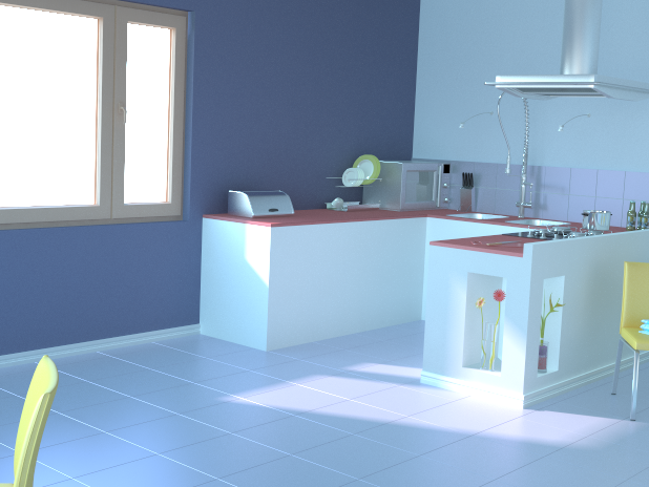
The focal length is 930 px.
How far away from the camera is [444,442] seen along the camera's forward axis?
13.0 feet

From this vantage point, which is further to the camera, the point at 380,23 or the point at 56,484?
the point at 380,23

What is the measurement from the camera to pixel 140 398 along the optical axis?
4.42m

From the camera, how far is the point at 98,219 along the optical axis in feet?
17.3

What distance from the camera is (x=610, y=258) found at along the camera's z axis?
510 centimetres

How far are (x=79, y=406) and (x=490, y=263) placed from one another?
6.79ft

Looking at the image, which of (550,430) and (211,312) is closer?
(550,430)

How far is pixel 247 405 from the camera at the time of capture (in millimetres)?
4377

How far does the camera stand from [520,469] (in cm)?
368

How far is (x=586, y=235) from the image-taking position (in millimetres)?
5282

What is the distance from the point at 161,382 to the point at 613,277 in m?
2.52

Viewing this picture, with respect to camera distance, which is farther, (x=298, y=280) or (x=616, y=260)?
(x=298, y=280)

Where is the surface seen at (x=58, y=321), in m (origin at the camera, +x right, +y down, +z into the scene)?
(-1.45, 0.43, 5.09)

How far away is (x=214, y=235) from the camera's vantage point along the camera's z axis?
18.7ft

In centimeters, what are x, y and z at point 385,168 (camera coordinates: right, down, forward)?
(44, -54, 671)

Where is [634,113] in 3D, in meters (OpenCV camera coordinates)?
(2.04, -0.85, 6.09)

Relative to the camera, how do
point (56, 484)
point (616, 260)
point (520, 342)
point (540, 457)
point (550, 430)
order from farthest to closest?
point (616, 260), point (520, 342), point (550, 430), point (540, 457), point (56, 484)

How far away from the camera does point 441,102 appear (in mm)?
7097

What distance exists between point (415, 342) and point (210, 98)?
6.52 feet

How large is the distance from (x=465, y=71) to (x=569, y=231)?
190 cm

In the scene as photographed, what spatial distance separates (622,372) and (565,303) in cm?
86

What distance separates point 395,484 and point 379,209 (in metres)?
3.51

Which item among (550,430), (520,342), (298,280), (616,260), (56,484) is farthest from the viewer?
(298,280)
